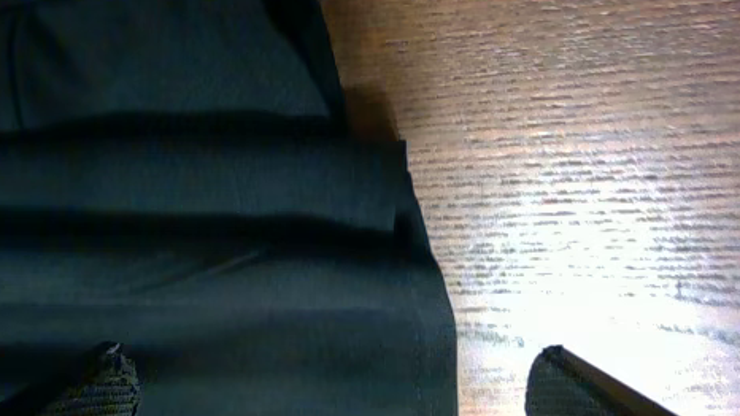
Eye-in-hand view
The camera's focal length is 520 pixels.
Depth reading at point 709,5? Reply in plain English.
It's 11.6 centimeters away.
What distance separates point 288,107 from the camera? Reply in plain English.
That's 12.4 centimeters.
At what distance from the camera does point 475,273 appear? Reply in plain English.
I'd say 14.6 centimeters.
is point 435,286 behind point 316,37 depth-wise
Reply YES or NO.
YES
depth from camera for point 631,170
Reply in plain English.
The depth is 13.3 centimeters.
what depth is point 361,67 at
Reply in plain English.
Approximately 12.1 centimeters.
